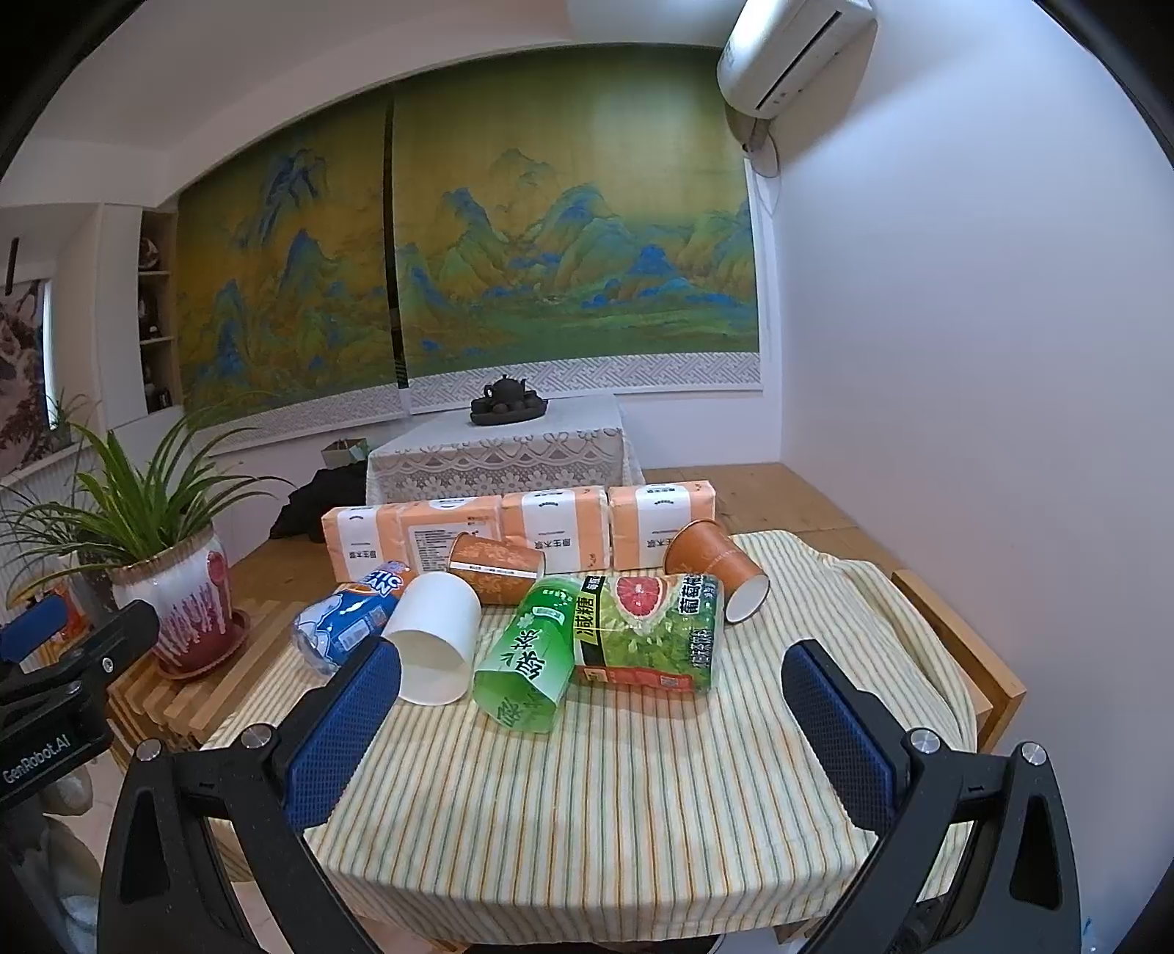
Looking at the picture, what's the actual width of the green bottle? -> Around 53 mm across.
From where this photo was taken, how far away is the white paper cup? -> It's roughly 297 mm from the lens.
